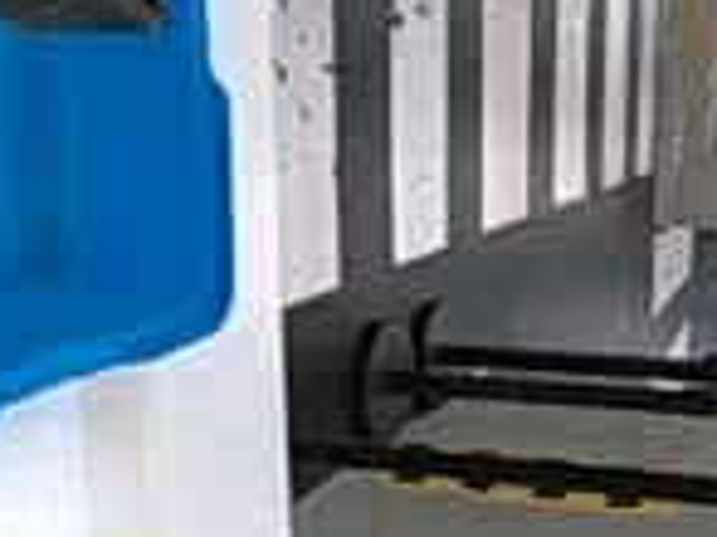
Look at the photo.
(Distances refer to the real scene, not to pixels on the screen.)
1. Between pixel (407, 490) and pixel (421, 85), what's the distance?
roughly 1.11 meters
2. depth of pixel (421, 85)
Roughly 2.97 meters.
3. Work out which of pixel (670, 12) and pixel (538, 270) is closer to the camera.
It looks like pixel (538, 270) is nearer.
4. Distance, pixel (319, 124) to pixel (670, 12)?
Straight line: 5.04 meters.
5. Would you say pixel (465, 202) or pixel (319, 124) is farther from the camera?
Pixel (465, 202), I'd say.
